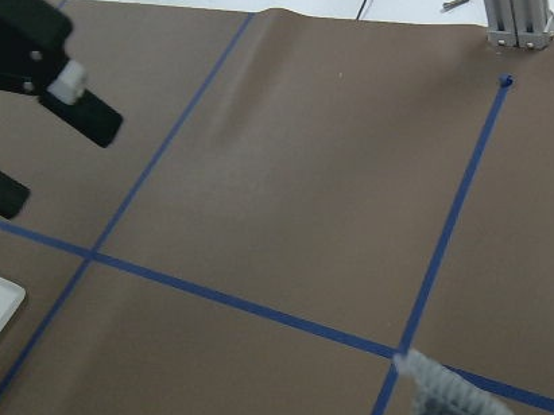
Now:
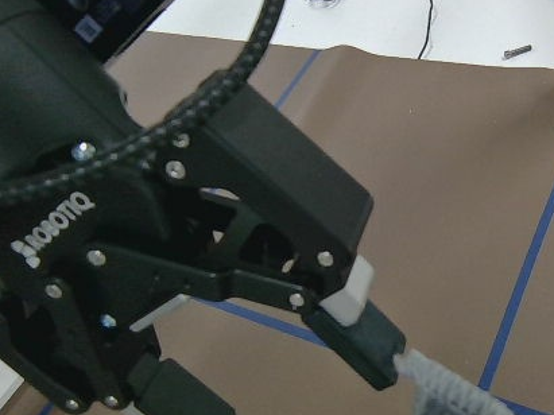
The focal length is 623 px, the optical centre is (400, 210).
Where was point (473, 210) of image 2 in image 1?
[398, 175]
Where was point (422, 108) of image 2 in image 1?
[352, 72]
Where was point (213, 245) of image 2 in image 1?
moved
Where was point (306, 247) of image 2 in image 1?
moved
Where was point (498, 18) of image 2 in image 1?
out of view
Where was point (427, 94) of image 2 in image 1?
[357, 57]
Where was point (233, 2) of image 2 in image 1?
out of view
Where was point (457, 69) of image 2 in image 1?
[387, 29]
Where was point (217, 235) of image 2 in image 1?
moved
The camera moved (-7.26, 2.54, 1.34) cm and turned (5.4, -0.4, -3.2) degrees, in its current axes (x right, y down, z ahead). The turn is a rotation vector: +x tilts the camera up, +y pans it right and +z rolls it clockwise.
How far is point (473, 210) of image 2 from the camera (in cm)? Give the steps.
In image 1: (398, 175)
Lens distortion: small
With the camera's turn undone = (398, 175) rotated by (-5.4, 0.4, 3.2) degrees = (403, 234)
Disparity in x = 403 - 473 = -70 px
Pixels from centre = 403 - 400 = 3 px
Depth = (focal length * move right - pixels from centre * move ahead) / disparity = (623 * (-7.26) - 3 * 1.34) / (-70) = (-4522.98 - 4.02) / (-70) = -4527 / (-70) = 64.7 cm
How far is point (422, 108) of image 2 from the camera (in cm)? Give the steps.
In image 1: (352, 72)
Lens distortion: small
With the camera's turn undone = (352, 72) rotated by (-5.4, 0.4, 3.2) degrees = (363, 130)
Disparity in x = 363 - 422 = -59 px
Pixels from centre = 363 - 400 = -37 px
Depth = (focal length * move right - pixels from centre * move ahead) / disparity = (623 * (-7.26) - (-37) * 1.34) / (-59) = (-4522.98 - (-49.58)) / (-59) = -4473.4 / (-59) = 75.8 cm
